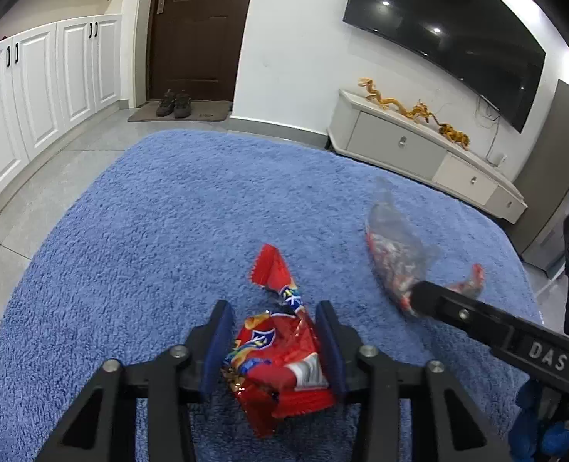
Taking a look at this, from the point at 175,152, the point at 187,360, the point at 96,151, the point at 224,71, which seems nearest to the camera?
the point at 187,360

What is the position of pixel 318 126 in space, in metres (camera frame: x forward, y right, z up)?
(1.359, 0.216, 0.652)

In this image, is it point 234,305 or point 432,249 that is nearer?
point 234,305

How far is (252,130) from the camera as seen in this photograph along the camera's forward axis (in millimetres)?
1391

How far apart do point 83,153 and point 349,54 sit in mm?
1649

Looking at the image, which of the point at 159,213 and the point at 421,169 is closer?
the point at 159,213

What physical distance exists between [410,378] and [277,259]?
9.3 cm

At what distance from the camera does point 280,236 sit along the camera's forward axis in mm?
168

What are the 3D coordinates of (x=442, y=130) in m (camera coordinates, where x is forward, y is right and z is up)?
(1.146, 0.998, 0.643)

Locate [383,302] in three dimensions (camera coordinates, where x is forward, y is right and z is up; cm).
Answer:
(14.5, 6.8, -4.7)

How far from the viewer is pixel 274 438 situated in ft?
0.256

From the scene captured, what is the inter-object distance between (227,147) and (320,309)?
8.09 inches

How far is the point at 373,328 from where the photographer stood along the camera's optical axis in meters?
0.130

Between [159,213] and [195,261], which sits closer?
[195,261]

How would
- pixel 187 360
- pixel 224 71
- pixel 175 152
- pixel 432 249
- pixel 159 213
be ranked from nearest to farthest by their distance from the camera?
pixel 187 360
pixel 159 213
pixel 432 249
pixel 175 152
pixel 224 71

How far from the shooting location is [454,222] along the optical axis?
0.245m

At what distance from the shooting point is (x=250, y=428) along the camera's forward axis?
0.080 meters

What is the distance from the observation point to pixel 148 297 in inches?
4.54

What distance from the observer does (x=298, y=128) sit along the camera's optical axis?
4.486ft

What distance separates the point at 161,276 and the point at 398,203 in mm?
233

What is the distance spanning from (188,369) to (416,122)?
146.8cm

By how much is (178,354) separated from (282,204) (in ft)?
0.475

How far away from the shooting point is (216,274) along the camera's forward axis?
5.38 inches
